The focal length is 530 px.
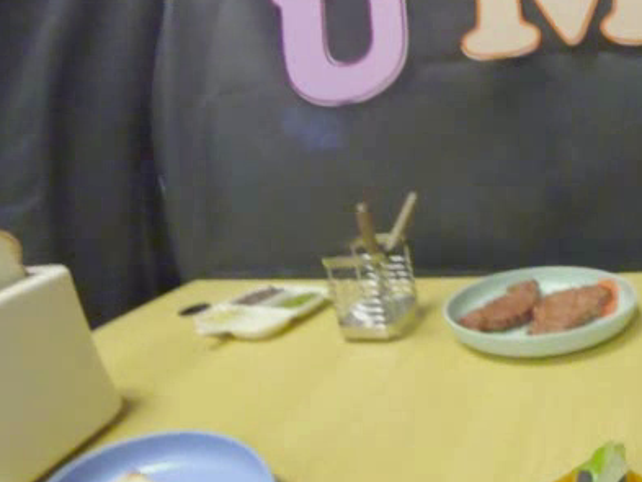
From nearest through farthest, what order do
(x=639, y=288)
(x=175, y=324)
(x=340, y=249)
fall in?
(x=639, y=288) < (x=175, y=324) < (x=340, y=249)

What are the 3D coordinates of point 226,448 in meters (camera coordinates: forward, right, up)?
(0.371, -0.086, -0.163)

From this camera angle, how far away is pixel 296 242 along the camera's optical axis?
1079 mm

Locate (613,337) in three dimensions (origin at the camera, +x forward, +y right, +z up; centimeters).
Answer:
(45.5, 27.9, -11.0)

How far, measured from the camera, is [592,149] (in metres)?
0.73

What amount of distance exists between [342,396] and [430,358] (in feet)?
0.34

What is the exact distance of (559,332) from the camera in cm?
46.7

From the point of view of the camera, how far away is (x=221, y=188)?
1.16 m

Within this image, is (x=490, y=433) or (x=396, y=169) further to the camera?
(x=396, y=169)

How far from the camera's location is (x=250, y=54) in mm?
1056

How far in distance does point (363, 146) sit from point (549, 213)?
360mm

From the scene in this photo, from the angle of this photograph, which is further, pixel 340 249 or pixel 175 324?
pixel 340 249

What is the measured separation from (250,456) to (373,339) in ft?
0.93

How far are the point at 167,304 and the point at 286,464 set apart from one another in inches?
25.68

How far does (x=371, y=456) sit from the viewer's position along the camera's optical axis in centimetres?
37.7

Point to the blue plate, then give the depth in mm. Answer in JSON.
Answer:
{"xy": [239, 481], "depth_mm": 349}

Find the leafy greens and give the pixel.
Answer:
[606, 476]

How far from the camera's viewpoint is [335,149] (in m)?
0.99

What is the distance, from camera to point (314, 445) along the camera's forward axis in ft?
1.35
